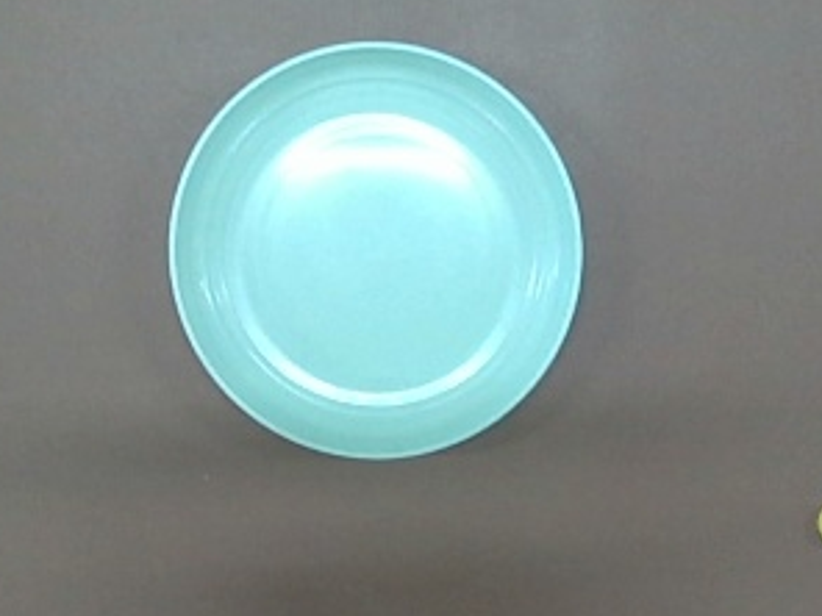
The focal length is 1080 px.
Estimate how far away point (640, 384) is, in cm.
55.3
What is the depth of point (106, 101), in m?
0.520
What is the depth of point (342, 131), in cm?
51.7
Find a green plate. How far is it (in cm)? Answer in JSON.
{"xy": [376, 234], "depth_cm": 52.8}
